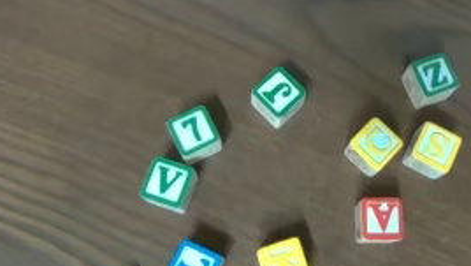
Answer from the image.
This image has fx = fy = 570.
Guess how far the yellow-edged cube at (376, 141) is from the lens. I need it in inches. Around 16.4 inches.
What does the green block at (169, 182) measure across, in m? About 0.033 metres.
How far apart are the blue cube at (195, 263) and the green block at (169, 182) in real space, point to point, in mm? Around 58 millimetres.
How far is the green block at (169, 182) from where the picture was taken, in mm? Approximately 396 millimetres.
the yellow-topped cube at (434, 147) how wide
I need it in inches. Roughly 1.3 inches.
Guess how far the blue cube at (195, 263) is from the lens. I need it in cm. Roughly 38.4 centimetres from the viewpoint.
